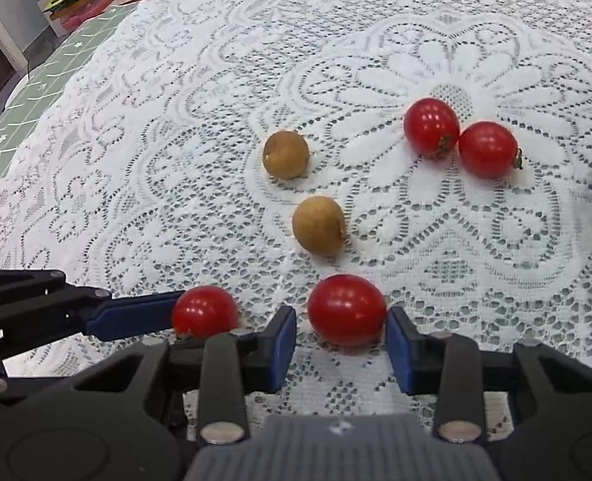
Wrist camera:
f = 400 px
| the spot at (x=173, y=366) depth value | 8.9 cm. |
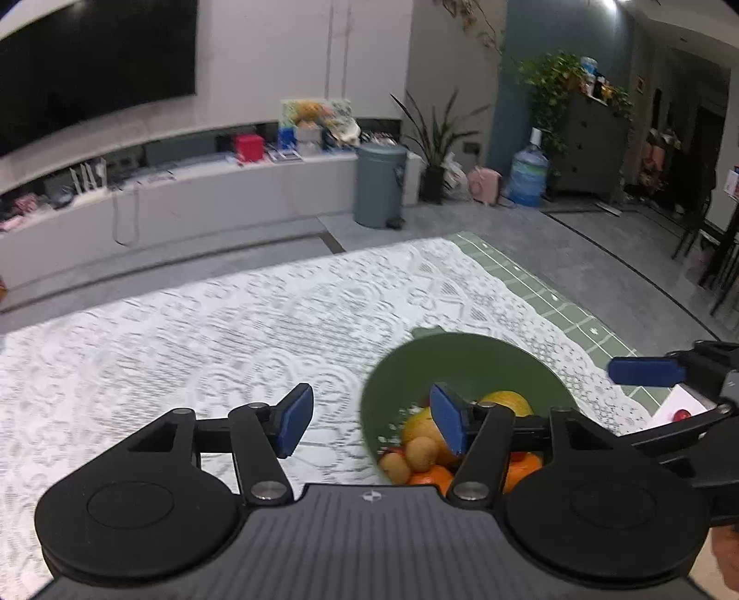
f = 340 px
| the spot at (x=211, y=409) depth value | 33.1 cm. |
